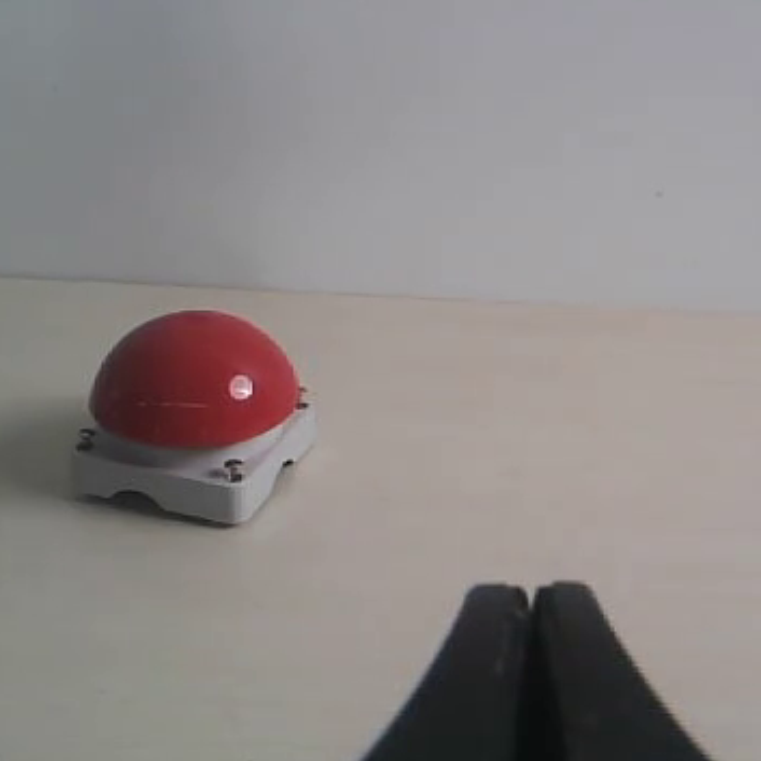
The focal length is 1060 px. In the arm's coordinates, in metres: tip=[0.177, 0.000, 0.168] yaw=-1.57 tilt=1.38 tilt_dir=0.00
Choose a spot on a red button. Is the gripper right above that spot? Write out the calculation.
Red button: pixel (195, 376)
Going straight down, the gripper lands: below the picture
Gap right in the picture ~ -0.135 m
Gap up in the picture ~ 0.303 m
Picture right, in the arm's axes = (cos(yaw), sin(yaw)) = (cos(-1.57), sin(-1.57)) = (0.001, -1.000)
Picture up, in the arm's axes = (-sin(yaw), cos(yaw)) = (1.000, 0.001)
Move = gap right * picture right + gap up * picture up = -0.135 * (0.001, -1.000) + 0.303 * (1.000, 0.001) = (0.303, 0.135) m
Goal = tip + move = (0.177, 0.000) + (0.303, 0.135) = (0.480, 0.135) m
Length of the move = sqrt(0.303**2 + 0.135**2) = 0.332 m
Lined up (within 0.02 m)? 0.332 >= 0.02, so no
